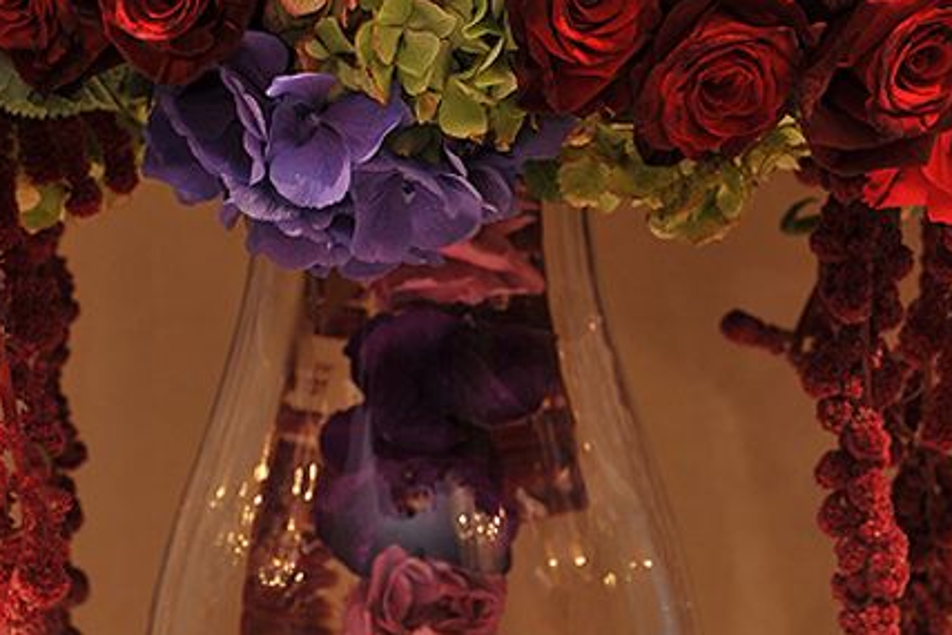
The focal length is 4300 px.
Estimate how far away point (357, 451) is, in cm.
116.7
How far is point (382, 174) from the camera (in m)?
1.075
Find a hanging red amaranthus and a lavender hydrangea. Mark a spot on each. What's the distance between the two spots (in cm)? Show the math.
Hanging red amaranthus: at (901, 542), depth ~ 112.8 cm
Lavender hydrangea: at (319, 168), depth ~ 106.7 cm
Difference across the image ~ 17.9 cm
Depth difference = 112.8 - 106.7 = 6.1 cm
Total distance = sqrt(difference across the image**2 + depth difference**2) = sqrt(17.9**2 + 6.1**2) = 18.9 cm
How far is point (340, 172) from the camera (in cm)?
106.4
